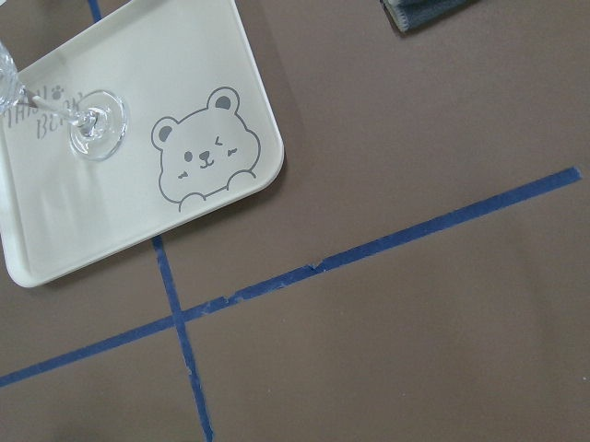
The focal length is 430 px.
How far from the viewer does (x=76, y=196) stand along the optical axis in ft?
1.362

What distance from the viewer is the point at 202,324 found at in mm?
360

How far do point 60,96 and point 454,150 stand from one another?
0.385m

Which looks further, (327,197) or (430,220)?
(327,197)

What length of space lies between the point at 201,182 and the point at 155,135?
6.8 centimetres

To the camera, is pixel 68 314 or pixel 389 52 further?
pixel 68 314

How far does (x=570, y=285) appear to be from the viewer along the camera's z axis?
0.908ft

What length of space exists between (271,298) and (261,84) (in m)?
0.178

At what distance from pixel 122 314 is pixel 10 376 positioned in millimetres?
150

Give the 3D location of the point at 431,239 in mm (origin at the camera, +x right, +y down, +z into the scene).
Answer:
(98, 15, 307)

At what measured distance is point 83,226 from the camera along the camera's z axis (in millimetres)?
409

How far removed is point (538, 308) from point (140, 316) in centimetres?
31.7

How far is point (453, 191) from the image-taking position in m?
0.306

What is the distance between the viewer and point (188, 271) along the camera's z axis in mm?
369

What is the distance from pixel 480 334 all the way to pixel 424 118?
0.159 m

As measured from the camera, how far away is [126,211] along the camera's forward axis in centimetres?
39.4

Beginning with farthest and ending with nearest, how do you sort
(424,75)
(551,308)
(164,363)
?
(164,363)
(424,75)
(551,308)

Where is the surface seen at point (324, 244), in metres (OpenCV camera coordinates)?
(0.022, 0.019, 0.333)

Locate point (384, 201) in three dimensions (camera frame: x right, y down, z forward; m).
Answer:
(0.067, -0.014, 0.321)

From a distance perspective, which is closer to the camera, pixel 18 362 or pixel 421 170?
pixel 421 170

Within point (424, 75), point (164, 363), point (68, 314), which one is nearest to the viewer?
point (424, 75)

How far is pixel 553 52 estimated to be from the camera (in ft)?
0.962

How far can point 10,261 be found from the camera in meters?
0.424
